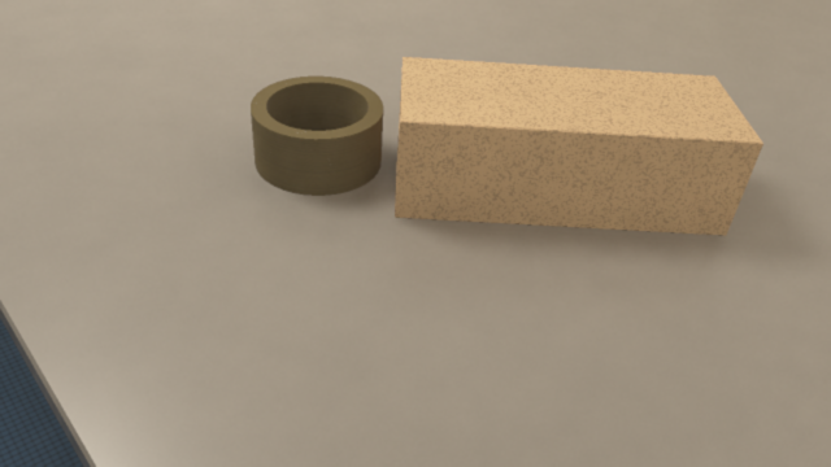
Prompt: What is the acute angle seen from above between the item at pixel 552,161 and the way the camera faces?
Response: 87°

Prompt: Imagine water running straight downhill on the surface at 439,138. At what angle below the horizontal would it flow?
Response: 90°

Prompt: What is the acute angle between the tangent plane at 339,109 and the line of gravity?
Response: 0°

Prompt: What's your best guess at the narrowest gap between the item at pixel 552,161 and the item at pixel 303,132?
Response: 0.012 m

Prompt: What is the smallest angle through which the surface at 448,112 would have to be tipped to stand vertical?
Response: 90°

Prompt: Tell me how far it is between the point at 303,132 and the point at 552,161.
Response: 0.174 m

